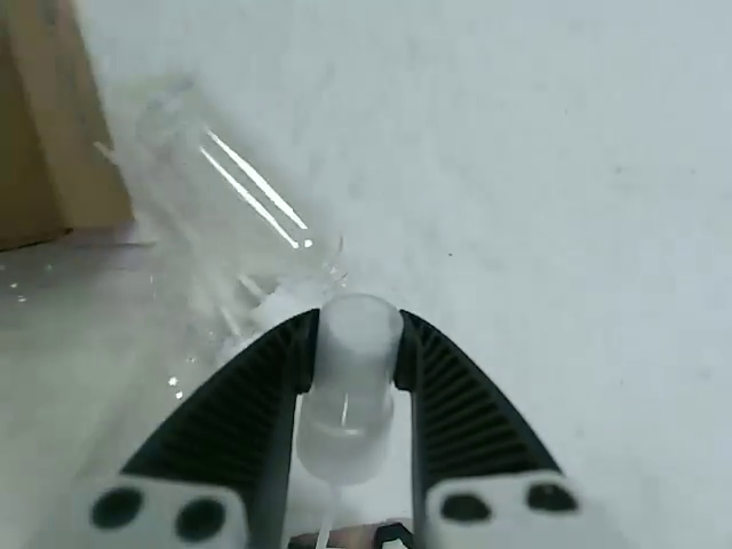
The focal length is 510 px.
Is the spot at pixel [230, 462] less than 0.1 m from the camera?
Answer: yes
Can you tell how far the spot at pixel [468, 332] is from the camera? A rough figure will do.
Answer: Somewhere near 0.26 m.
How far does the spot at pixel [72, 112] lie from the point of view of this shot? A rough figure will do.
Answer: Estimated at 0.23 m.
